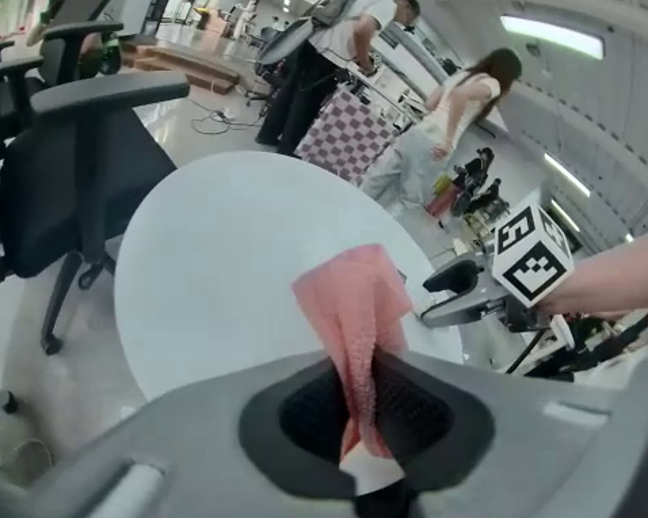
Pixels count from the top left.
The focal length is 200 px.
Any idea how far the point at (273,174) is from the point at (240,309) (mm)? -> 229mm.
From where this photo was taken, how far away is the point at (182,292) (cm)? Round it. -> 16cm.
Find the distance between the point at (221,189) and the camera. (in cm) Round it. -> 25cm.
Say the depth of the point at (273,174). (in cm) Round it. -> 32cm.
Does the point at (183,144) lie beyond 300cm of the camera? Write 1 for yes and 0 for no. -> 0
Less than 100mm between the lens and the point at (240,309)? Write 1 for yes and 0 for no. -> 0
